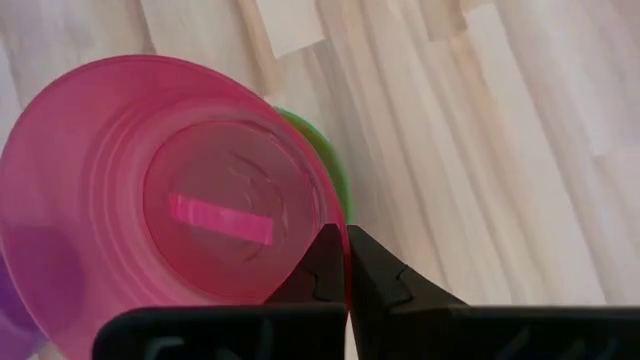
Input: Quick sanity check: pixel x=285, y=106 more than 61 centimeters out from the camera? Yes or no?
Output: No.
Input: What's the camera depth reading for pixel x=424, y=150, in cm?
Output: 25
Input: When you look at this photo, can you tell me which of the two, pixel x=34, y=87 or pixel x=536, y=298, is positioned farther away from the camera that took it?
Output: pixel x=34, y=87
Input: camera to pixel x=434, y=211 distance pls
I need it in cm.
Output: 25
